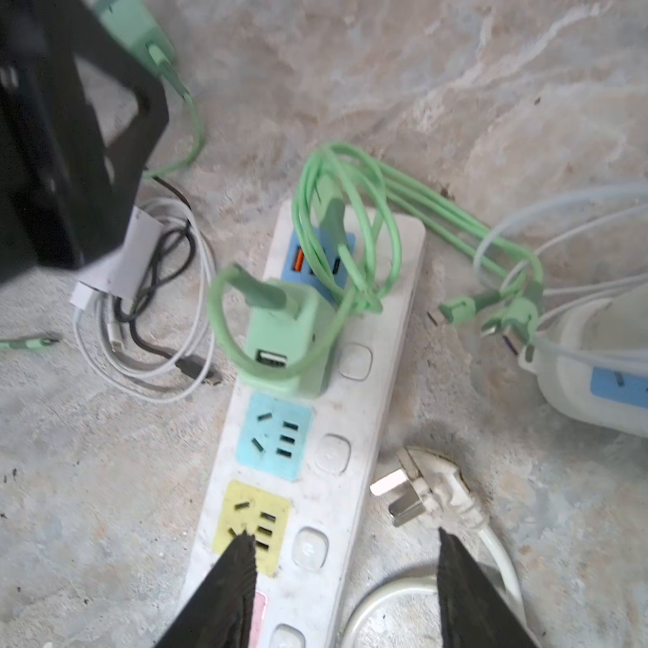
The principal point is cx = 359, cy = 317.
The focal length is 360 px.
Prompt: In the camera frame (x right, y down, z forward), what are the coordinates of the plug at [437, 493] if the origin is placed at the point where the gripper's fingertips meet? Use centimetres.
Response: [4.3, 1.1, 7.1]

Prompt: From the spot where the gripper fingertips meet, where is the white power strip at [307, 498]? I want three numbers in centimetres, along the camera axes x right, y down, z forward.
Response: [-1.6, 1.6, 7.9]

